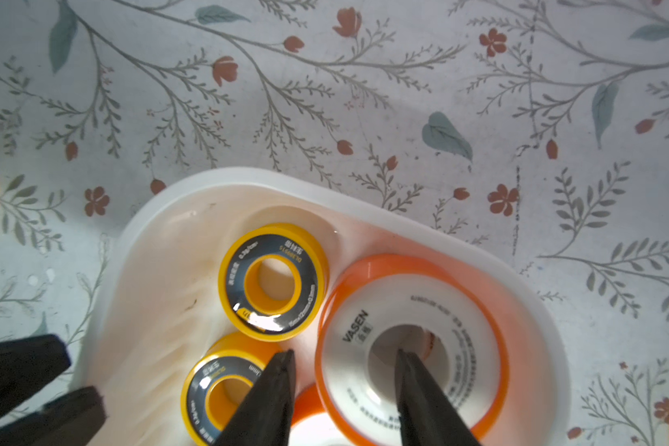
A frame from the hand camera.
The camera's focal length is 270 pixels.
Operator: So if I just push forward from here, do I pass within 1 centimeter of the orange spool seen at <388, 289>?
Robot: Nope
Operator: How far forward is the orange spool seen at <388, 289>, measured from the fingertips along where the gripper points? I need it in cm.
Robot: Around 1.9 centimeters
